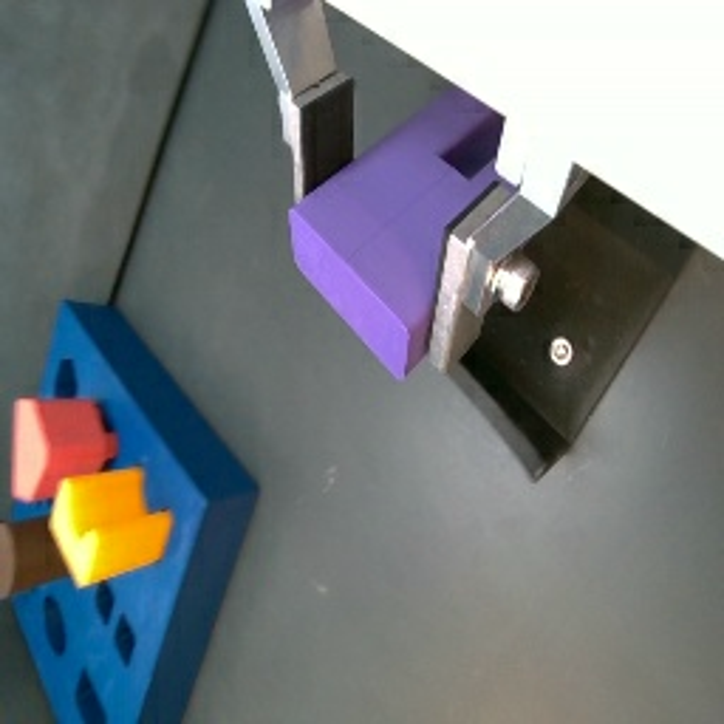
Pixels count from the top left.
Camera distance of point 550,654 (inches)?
about 8.6 inches
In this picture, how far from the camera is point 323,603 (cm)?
about 29.1 centimeters
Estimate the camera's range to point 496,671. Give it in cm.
about 23.1 centimeters
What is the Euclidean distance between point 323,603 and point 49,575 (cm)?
about 22.0 centimeters
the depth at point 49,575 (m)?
about 0.338 meters
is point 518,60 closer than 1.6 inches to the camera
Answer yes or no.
no
